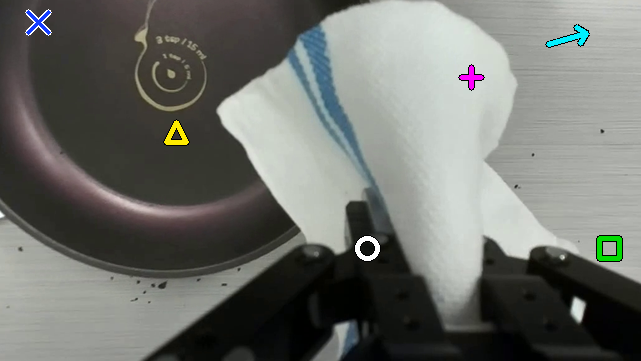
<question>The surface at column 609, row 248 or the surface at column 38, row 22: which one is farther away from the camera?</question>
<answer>The surface at column 609, row 248.</answer>
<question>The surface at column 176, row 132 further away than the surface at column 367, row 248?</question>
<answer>Yes.</answer>
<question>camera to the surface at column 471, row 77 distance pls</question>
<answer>13.4 centimetres.</answer>
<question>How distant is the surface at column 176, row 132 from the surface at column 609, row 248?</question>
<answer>41.8 centimetres.</answer>
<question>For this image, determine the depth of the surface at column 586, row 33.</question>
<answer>39.4 centimetres.</answer>
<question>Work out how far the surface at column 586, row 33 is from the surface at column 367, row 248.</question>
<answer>37.3 centimetres.</answer>
